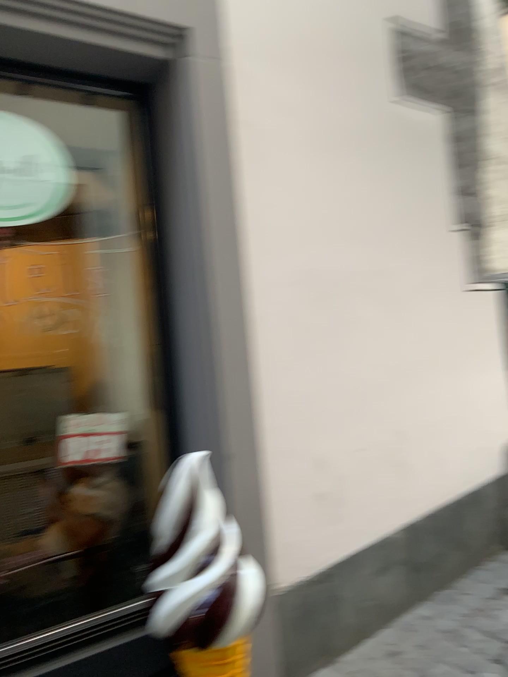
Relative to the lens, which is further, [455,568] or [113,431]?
[455,568]

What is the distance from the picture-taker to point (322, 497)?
2.07 meters

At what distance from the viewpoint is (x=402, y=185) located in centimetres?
244

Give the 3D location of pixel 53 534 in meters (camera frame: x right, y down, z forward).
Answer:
(-1.02, 1.04, 2.88)

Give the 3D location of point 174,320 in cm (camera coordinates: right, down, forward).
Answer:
(-26, -4, 190)

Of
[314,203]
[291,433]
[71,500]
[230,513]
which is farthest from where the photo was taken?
[71,500]

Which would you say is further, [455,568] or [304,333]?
[455,568]

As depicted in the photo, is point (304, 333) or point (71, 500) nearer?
point (304, 333)

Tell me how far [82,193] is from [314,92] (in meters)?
2.03

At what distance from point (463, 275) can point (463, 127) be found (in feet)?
2.36

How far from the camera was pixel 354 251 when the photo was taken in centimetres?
224

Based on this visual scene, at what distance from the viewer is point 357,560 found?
2.14 metres

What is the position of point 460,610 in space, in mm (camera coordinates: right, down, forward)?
(796, 1073, 2162)

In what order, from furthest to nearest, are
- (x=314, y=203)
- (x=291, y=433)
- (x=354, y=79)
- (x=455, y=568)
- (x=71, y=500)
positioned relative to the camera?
1. (x=71, y=500)
2. (x=455, y=568)
3. (x=354, y=79)
4. (x=314, y=203)
5. (x=291, y=433)

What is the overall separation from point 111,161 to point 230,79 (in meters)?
0.97

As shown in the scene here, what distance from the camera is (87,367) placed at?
4.21 m

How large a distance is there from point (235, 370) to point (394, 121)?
1.34 m

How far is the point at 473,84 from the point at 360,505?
6.84 ft

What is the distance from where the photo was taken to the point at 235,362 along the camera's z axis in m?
1.89

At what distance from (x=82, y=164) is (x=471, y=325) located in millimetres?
2074

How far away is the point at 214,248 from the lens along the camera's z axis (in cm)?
185

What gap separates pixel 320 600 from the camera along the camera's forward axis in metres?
2.03

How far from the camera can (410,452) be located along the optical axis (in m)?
2.35
